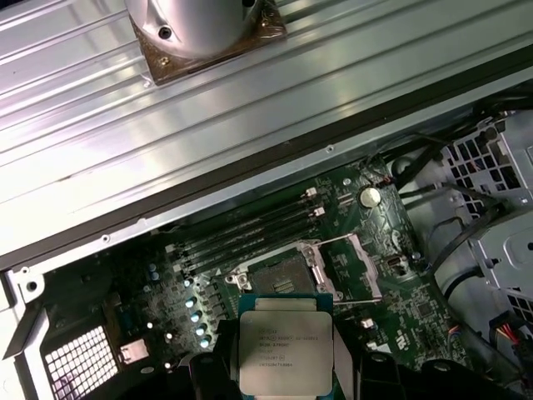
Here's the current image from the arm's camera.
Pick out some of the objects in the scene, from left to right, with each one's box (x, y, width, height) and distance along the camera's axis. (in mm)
green motherboard: [86, 161, 380, 208]; 332 mm
brown metal plate: [131, 1, 156, 84]; 366 mm
black cable: [365, 132, 86, 34]; 352 mm
black cable: [381, 84, 152, 104]; 257 mm
black cable: [395, 116, 81, 74]; 303 mm
black cable: [400, 184, 40, 15]; 347 mm
black cable: [426, 273, 95, 102]; 314 mm
black cable: [427, 205, 74, 69]; 260 mm
black cable: [441, 182, 58, 25]; 313 mm
black cable: [444, 266, 39, 34]; 331 mm

